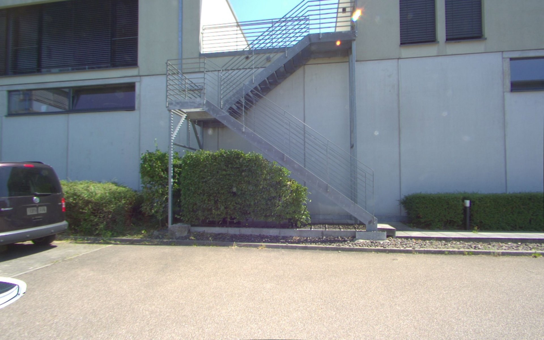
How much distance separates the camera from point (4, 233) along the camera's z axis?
5030mm

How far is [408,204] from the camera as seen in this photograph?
7.80 meters

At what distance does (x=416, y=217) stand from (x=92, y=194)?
27.8 ft

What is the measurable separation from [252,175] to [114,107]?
664cm

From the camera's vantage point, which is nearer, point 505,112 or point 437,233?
point 437,233

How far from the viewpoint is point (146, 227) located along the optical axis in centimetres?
733

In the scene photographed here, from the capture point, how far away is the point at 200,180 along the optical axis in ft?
22.7

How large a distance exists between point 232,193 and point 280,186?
122cm

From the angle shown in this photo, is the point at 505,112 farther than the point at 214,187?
Yes

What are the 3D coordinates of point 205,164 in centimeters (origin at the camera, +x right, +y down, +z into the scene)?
(-165, -26, 691)

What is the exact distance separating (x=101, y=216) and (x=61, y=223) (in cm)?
114

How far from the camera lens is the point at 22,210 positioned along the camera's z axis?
5.26 metres

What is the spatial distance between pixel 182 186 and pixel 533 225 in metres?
8.66

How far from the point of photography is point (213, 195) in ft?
23.4

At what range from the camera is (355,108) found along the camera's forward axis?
768cm

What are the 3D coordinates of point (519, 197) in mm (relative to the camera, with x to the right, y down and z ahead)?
(6031, 524, 6780)

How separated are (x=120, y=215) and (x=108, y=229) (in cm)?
64

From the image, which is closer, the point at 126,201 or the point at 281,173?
the point at 281,173

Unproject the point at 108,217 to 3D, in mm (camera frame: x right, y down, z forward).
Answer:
(-4255, 1065, 7233)

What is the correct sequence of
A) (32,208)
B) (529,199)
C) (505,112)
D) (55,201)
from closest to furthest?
(32,208), (55,201), (529,199), (505,112)

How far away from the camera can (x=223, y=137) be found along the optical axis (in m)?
9.30

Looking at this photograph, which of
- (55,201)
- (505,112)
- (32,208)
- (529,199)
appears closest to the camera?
(32,208)

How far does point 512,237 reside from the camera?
6.12m
